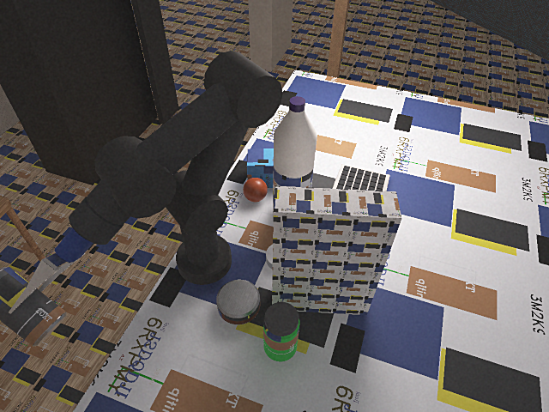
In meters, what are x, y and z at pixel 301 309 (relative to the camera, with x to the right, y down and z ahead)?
(0.053, 0.204, 0.812)

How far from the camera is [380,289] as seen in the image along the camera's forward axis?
0.855m

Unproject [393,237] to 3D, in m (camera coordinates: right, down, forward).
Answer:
(0.183, 0.048, 0.633)

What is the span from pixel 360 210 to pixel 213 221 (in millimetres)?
275

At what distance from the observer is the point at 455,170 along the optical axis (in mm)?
1110

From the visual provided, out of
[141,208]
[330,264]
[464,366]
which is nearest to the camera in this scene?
[141,208]

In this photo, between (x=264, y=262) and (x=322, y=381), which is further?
(x=264, y=262)

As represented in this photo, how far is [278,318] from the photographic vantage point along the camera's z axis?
26.81 inches

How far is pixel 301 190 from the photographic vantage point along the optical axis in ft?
2.094

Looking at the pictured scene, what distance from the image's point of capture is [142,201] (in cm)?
60.7

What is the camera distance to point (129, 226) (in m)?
2.100

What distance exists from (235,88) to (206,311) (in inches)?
17.35

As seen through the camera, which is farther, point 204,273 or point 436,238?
point 436,238

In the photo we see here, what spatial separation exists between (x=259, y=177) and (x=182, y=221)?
1.151ft

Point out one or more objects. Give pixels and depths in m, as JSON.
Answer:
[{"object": "jar", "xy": [280, 331], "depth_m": 0.666}, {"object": "can", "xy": [238, 301], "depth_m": 0.793}, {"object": "bottle", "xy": [294, 148], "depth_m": 0.801}, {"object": "ball", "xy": [255, 190], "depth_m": 0.978}]

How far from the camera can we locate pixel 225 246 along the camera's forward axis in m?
0.882

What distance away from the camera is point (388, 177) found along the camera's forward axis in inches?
42.04

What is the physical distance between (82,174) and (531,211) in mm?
2097
